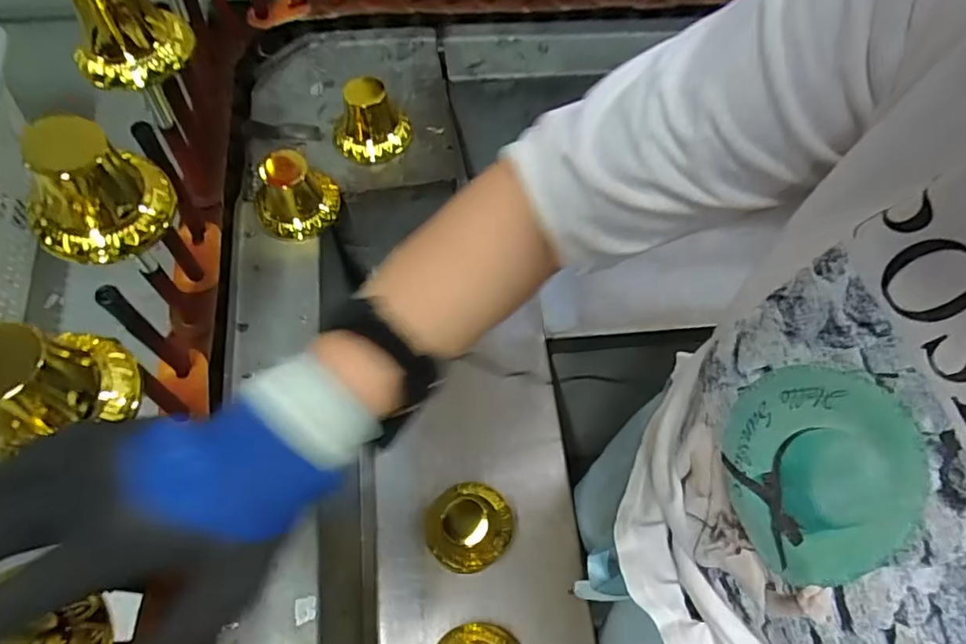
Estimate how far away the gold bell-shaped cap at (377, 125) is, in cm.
68.5
